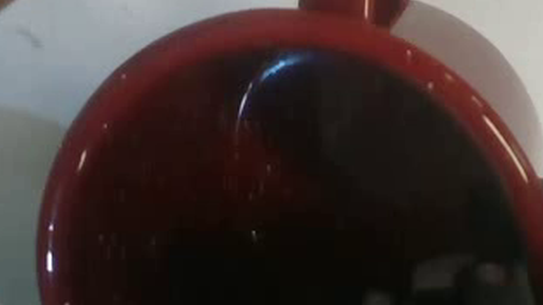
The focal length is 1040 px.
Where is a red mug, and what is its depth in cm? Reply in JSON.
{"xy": [268, 169], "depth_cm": 23.4}
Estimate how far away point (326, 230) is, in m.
0.232
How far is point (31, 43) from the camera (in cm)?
37.7
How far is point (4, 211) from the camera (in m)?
0.372
